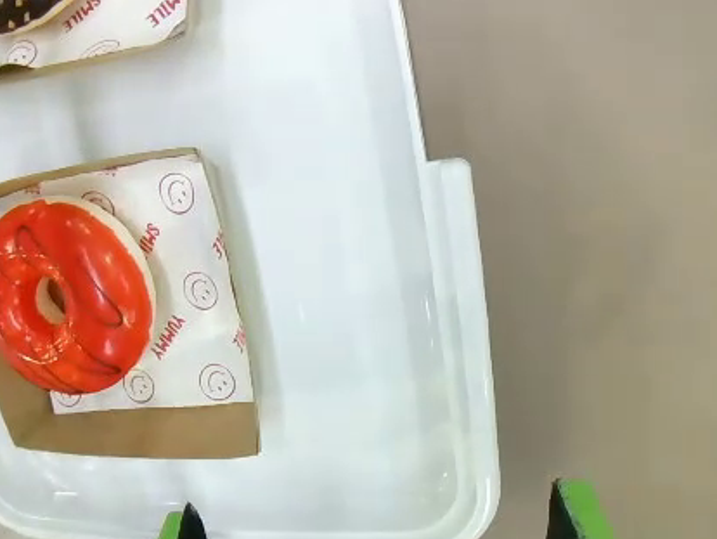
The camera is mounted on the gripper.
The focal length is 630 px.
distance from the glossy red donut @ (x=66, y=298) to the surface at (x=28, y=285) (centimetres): 2.1
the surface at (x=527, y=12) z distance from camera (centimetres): 22.3
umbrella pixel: not in frame
